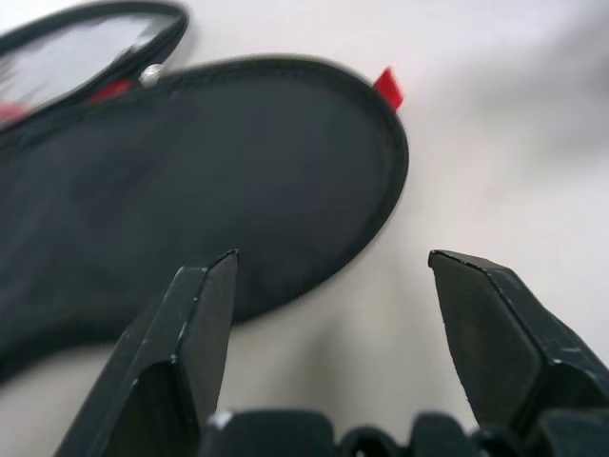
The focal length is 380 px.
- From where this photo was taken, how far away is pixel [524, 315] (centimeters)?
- 7 cm or so.
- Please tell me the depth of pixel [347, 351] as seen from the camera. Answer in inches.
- 5 in.
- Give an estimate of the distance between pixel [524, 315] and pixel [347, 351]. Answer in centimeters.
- Somewhere around 7 cm.
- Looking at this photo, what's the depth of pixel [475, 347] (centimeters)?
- 8 cm.
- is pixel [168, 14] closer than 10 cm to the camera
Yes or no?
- no
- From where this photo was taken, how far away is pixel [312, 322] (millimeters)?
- 134 mm or so.
